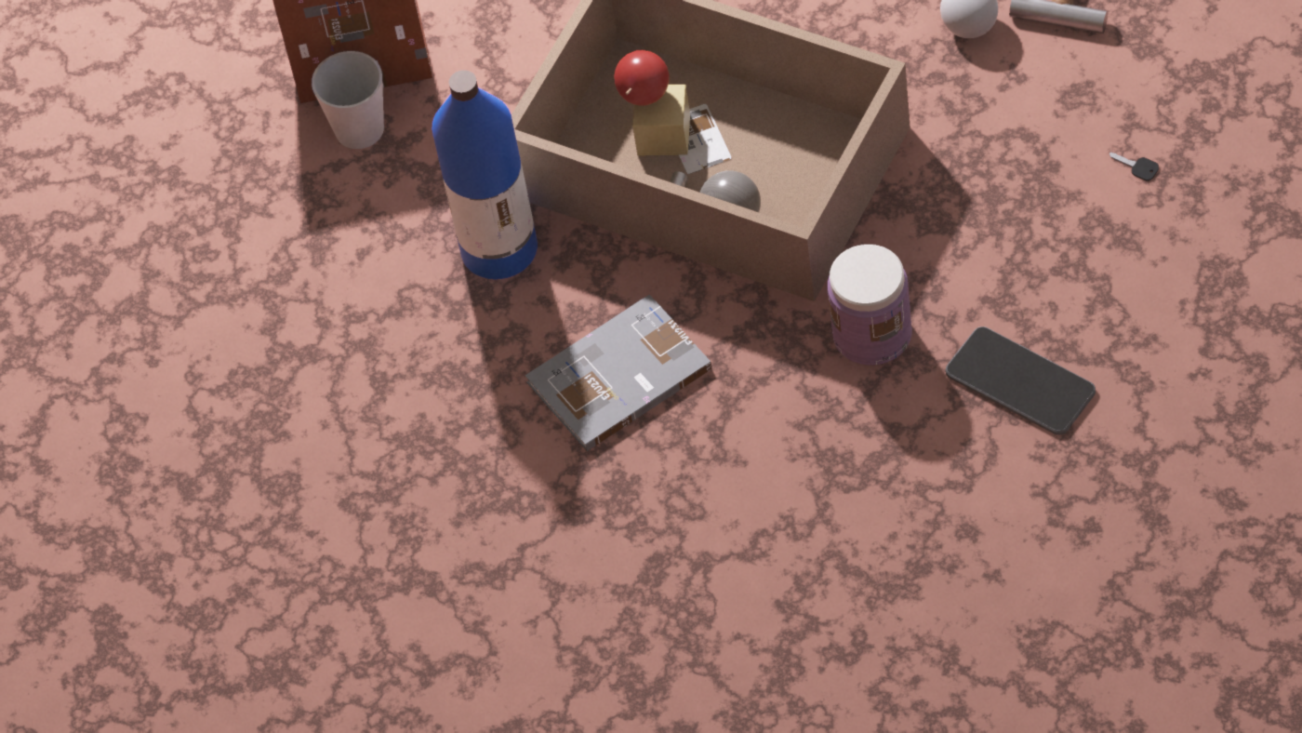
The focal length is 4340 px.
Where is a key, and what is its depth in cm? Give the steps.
Position in the image: (1139, 166)
Edges: (1110, 153), (1155, 173)
Apparent size = sqrt((1155 - 1110)^2 + (173 - 153)^2) = 49 px
Real size ≈ 5.6 cm
Depth = focal length * real size / apparent size = 4340 * 5.6 / 49 = 496.0 cm
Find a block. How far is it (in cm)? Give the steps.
Position in the image: (663, 124)
Edges: (633, 119), (689, 119)
Apparent size = 689 - 633 = 56 px
Real size ≈ 6.3 cm
Depth = focal length * real size / apparent size = 4340 * 6.3 / 56 = 488.2 cm
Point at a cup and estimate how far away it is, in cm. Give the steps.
Position in the image: (352, 97)
Edges: (334, 54), (377, 140)
Apparent size = sqrt((377 - 334)^2 + (140 - 54)^2) = 96 px
Real size ≈ 11.0 cm
Depth = focal length * real size / apparent size = 4340 * 11.0 / 96 = 497.3 cm
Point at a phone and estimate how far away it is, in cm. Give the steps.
Position in the image: (1020, 380)
Edges: (960, 348), (1081, 412)
Apparent size = sqrt((1081 - 960)^2 + (412 - 348)^2) = 137 px
Real size ≈ 15.5 cm
Depth = focal length * real size / apparent size = 4340 * 15.5 / 137 = 491.0 cm
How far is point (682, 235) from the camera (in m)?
4.845
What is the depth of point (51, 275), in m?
4.950
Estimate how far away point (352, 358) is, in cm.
484.6
